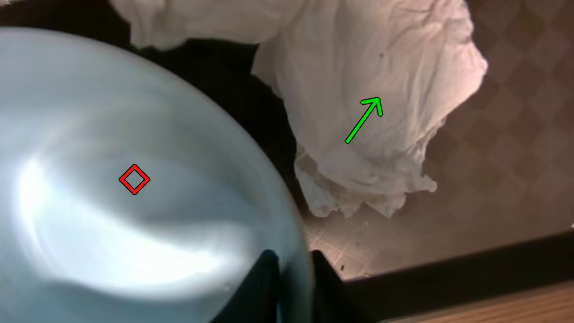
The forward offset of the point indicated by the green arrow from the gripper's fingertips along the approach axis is 1.2 cm.
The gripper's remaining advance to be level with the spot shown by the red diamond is 2.1 cm.
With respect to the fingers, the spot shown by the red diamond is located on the left.
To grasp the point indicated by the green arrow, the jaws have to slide right.
